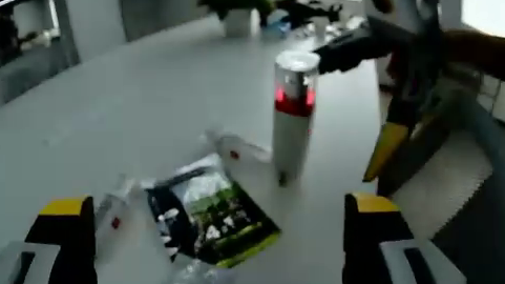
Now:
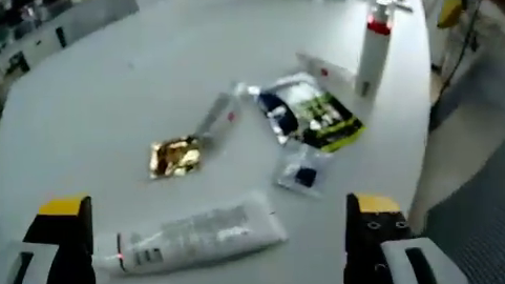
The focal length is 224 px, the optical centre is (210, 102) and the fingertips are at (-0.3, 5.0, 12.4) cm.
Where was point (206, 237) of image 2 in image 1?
out of view
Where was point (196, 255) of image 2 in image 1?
out of view
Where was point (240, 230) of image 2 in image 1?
out of view
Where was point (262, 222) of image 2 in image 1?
out of view
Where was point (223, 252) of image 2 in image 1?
out of view
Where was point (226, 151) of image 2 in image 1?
[110, 265]
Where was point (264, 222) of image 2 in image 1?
out of view
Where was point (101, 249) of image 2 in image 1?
out of view
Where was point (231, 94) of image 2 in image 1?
[117, 194]
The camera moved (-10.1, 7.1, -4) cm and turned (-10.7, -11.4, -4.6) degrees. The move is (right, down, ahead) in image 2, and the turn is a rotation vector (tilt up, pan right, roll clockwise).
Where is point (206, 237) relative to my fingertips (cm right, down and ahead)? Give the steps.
Same point in image 1: out of view, so can't triangulate
Depth by eye ~ 17.3 cm
Right of the camera ~ -0.4 cm
Down from the camera ~ 12.0 cm
Offset = (right, down, depth) - fingertips = (-0.4, 12.0, 17.3) - (-0.3, 5.0, 12.4) = (-0.1, 7.0, 4.9) cm
Between the fingers? no
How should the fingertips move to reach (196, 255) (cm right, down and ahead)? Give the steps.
Same point in image 1: out of view, so can't triangulate
Depth by eye ~ 16.3 cm
Right of the camera ~ -1.2 cm
Down from the camera ~ 13.4 cm
Offset = (right, down, depth) - fingertips = (-1.2, 13.4, 16.3) - (-0.3, 5.0, 12.4) = (-0.9, 8.4, 3.9) cm
Between the fingers? no
